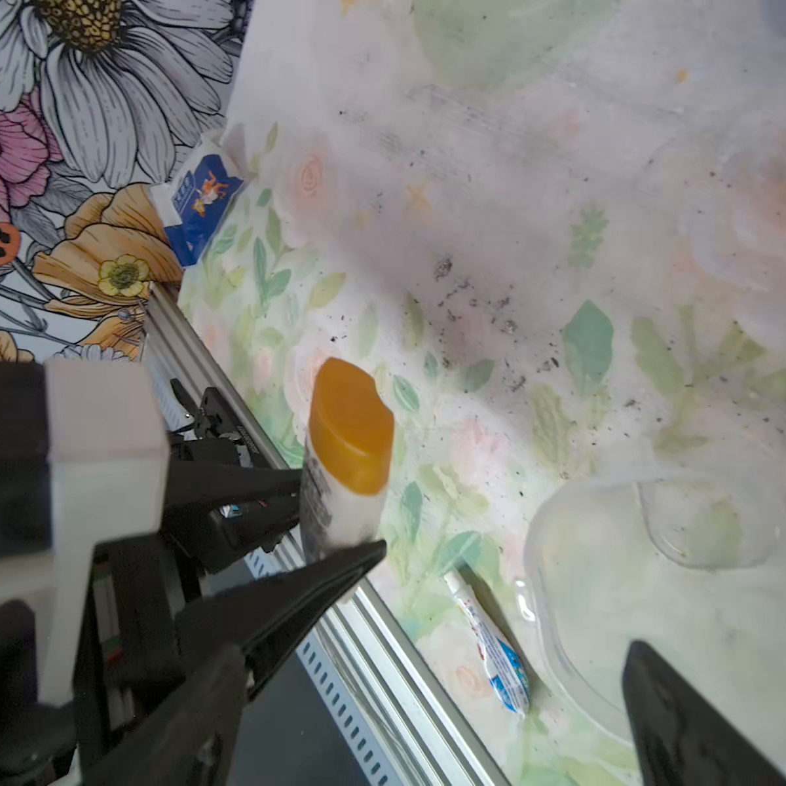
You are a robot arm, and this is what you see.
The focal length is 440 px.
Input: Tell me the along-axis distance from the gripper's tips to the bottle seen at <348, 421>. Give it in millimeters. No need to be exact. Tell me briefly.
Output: Around 69 mm forward.
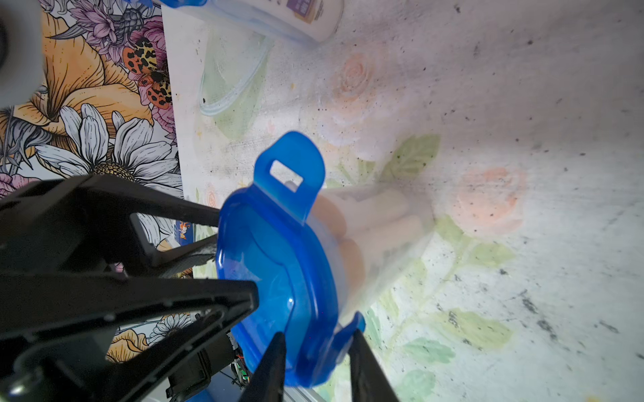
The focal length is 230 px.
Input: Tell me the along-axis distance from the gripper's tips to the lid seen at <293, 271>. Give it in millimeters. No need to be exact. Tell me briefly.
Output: Around 11 mm forward.
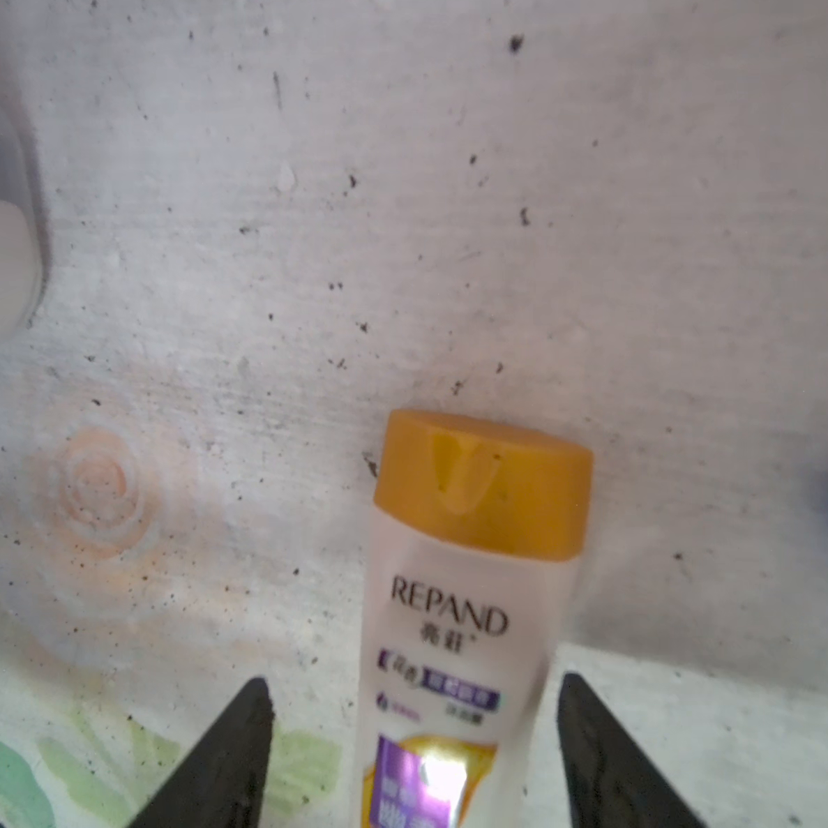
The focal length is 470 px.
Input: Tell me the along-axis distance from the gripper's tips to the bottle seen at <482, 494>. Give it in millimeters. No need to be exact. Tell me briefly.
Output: Around 12 mm forward.
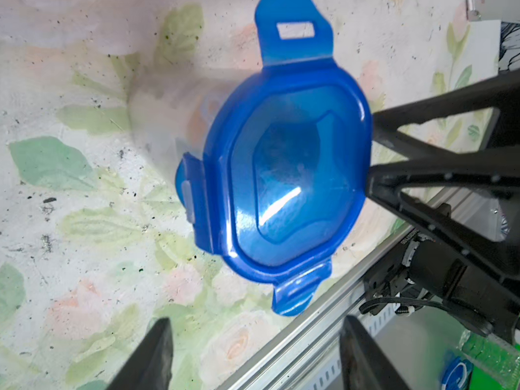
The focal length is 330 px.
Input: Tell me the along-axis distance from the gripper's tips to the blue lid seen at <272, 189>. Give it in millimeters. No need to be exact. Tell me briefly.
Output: Around 46 mm forward.
